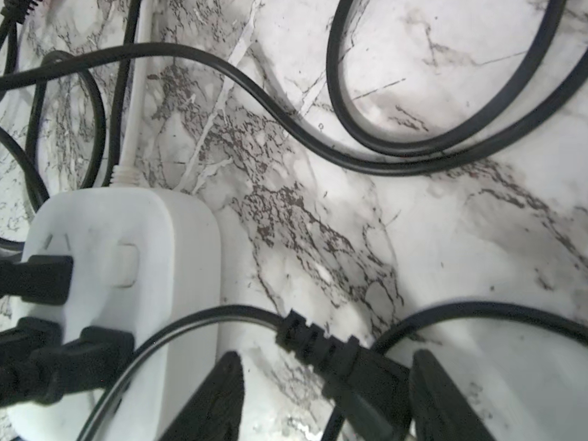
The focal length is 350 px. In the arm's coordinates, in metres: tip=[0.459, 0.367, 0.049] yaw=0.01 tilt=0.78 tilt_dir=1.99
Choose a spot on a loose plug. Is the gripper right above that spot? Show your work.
Loose plug: pixel (360, 393)
Going straight down, the gripper lands at: (332, 375)
Gap right in the picture ≈ 0.008 m
Gap up in the picture ≈ -0.003 m
Picture right, in the arm's axes = (cos(yaw), sin(yaw)) = (cos(0.01), sin(0.01)) = (1.000, 0.010)
Picture up, in the arm's axes = (-sin(yaw), cos(yaw)) = (-0.010, 1.000)
Move = gap right · picture right + gap up · picture up = 0.008 · (1.000, 0.010) + (-0.003) · (-0.010, 1.000) = (0.008, -0.003) m
New position = tip + move = (0.459, 0.367) + (0.008, -0.003) = (0.467, 0.364) m
Distance to move = √(0.008² + (-0.003)²) = 0.009 m
Lined up (within 0.02 m)? 0.009 < 0.02, so yes
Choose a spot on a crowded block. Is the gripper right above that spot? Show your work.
Crowded block: pixel (120, 306)
Going straight down, the gripper lands at: (332, 375)
Gap right in the picture ≈ -0.087 m
Gap up in the picture ≈ 0.013 m
Picture right, in the arm's axes = (cos(yaw), sin(yaw)) = (cos(0.01), sin(0.01)) = (1.000, 0.010)
Picture up, in the arm's axes = (-sin(yaw), cos(yaw)) = (-0.010, 1.000)
Move = gap right · picture right + gap up · picture up = -0.087 · (1.000, 0.010) + 0.013 · (-0.010, 1.000) = (-0.087, 0.012) m
New position = tip + move = (0.459, 0.367) + (-0.087, 0.012) = (0.372, 0.379) m
Distance to move = √((-0.087)² + 0.012²) = 0.088 m
Lined up (within 0.02 m)? 0.088 ≥ 0.02, so no
